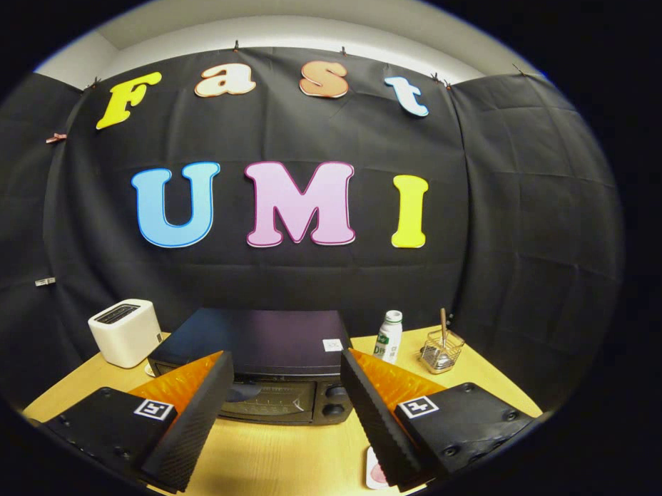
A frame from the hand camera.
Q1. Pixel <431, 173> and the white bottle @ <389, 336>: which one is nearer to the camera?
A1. white bottle @ <389, 336>

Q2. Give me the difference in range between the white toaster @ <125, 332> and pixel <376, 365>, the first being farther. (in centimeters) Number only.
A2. 24.5

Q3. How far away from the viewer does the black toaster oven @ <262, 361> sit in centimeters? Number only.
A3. 28.0

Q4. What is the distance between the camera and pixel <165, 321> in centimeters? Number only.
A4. 65.2

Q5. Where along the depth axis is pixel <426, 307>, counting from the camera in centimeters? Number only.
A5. 92.8

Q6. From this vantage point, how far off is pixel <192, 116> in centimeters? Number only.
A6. 61.6

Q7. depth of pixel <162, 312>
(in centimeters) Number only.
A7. 64.7

